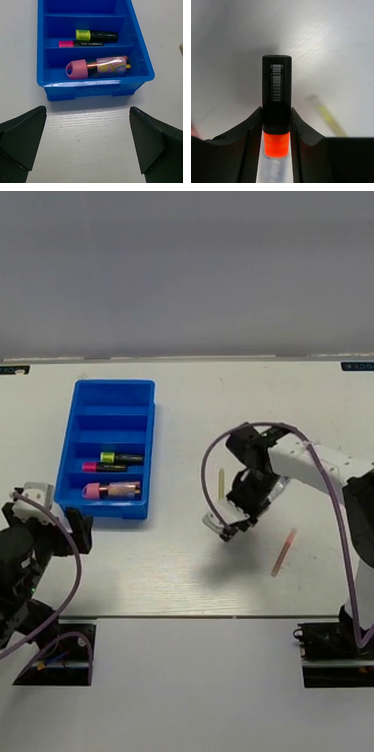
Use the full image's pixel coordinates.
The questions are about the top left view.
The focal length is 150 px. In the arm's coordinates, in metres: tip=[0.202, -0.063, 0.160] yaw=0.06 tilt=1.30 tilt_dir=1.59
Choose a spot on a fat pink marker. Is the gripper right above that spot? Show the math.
Fat pink marker: pixel (97, 67)
Where the gripper would land: (77, 133)
Error right in the image ≈ 0.031 m
Error up in the image ≈ 0.121 m
Image right, in the arm's axes = (cos(yaw), sin(yaw)) = (cos(0.06), sin(0.06)) = (0.998, 0.060)
Image up, in the arm's axes = (-sin(yaw), cos(yaw)) = (-0.060, 0.998)
Move = error right * image right + error up * image up = 0.031 * (0.998, 0.060) + 0.121 * (-0.060, 0.998) = (0.024, 0.123) m
New position = tip + move = (0.202, -0.063) + (0.024, 0.123) = (0.226, 0.060) m
Length of the move = sqrt(0.024^2 + 0.123^2) = 0.125 m
Lined up (within 0.02 m)? 0.125 >= 0.02, so no
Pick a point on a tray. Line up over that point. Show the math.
Tray: pixel (91, 87)
Where the gripper would land: (77, 133)
Error right in the image ≈ 0.018 m
Error up in the image ≈ 0.068 m
Image right, in the arm's axes = (cos(yaw), sin(yaw)) = (cos(0.06), sin(0.06)) = (0.998, 0.060)
Image up, in the arm's axes = (-sin(yaw), cos(yaw)) = (-0.060, 0.998)
Move = error right * image right + error up * image up = 0.018 * (0.998, 0.060) + 0.068 * (-0.060, 0.998) = (0.014, 0.069) m
New position = tip + move = (0.202, -0.063) + (0.014, 0.069) = (0.216, 0.006) m
Length of the move = sqrt(0.014^2 + 0.069^2) = 0.070 m
Lined up before the move (within 0.02 m)? 0.070 >= 0.02, so no
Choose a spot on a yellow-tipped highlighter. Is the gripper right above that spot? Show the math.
Yellow-tipped highlighter: pixel (95, 36)
Where the gripper would land: (77, 133)
Error right in the image ≈ 0.031 m
Error up in the image ≈ 0.221 m
Image right, in the arm's axes = (cos(yaw), sin(yaw)) = (cos(0.06), sin(0.06)) = (0.998, 0.060)
Image up, in the arm's axes = (-sin(yaw), cos(yaw)) = (-0.060, 0.998)
Move = error right * image right + error up * image up = 0.031 * (0.998, 0.060) + 0.221 * (-0.060, 0.998) = (0.018, 0.222) m
New position = tip + move = (0.202, -0.063) + (0.018, 0.222) = (0.220, 0.159) m
Length of the move = sqrt(0.018^2 + 0.222^2) = 0.223 m
Lined up (within 0.02 m)? 0.223 >= 0.02, so no
